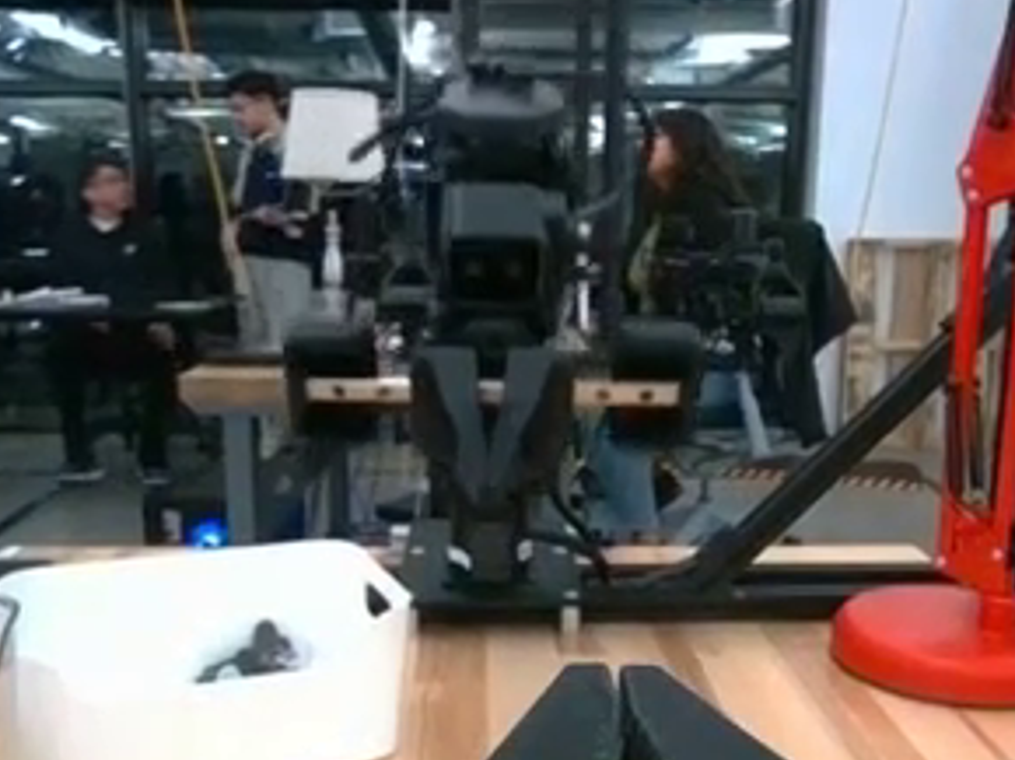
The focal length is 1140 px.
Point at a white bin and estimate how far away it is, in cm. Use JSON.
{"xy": [131, 733], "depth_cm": 51.2}
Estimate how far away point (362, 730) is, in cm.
55.8
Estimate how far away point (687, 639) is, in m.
0.737
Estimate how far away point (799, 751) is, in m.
0.584
